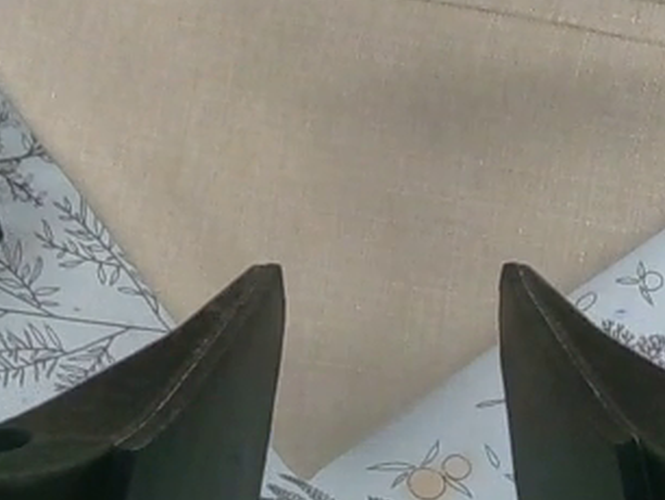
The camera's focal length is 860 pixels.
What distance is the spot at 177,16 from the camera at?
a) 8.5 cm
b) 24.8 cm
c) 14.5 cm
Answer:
b
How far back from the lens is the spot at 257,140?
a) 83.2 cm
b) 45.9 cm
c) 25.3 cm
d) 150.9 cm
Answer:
c
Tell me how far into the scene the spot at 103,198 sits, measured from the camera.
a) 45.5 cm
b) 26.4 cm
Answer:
b
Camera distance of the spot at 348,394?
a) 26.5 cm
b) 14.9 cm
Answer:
a
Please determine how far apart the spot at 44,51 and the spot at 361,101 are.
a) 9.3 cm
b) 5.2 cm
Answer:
a
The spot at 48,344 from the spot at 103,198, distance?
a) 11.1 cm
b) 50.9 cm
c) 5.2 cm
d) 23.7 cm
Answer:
c
